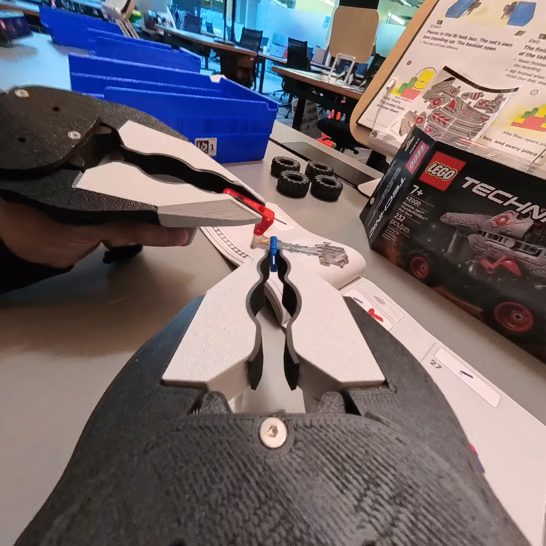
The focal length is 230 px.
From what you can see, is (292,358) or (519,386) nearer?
(292,358)

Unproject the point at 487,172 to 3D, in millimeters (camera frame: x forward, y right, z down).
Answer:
(214, 200, -94)

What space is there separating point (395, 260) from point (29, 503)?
0.367m

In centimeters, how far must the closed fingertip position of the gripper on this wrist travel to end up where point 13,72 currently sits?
93.8

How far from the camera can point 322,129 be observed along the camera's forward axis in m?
2.112

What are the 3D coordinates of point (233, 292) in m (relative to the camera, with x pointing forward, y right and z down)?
(0.097, -0.016, 0.008)

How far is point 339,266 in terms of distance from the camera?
241mm

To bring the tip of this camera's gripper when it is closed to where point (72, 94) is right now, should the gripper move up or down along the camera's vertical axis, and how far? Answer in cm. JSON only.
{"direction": "up", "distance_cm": 9.5}

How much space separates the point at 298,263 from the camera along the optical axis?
117 mm

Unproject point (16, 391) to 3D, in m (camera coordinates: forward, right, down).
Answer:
(0.138, -0.154, 0.072)

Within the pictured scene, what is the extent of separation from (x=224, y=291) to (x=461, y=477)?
0.085 meters

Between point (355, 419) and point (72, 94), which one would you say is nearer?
point (355, 419)

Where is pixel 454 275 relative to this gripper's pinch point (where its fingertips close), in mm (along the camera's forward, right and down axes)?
(111, 209, 17)

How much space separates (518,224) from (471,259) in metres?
0.048

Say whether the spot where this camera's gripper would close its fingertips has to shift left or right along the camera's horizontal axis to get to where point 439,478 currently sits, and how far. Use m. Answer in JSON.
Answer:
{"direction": "right", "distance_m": 0.032}

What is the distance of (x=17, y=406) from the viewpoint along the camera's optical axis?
0.133 m

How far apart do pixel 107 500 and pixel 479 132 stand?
45.5 cm

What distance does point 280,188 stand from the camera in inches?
15.51

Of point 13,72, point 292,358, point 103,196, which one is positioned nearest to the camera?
point 292,358

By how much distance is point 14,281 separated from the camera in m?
0.167

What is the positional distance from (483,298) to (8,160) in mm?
394

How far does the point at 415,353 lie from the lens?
8.34 inches

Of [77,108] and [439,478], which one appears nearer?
[439,478]

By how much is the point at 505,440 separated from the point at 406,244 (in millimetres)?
200

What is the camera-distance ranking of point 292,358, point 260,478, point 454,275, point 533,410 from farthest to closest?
1. point 454,275
2. point 533,410
3. point 292,358
4. point 260,478

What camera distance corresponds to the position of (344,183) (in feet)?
1.593

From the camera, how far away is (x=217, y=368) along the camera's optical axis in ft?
0.218
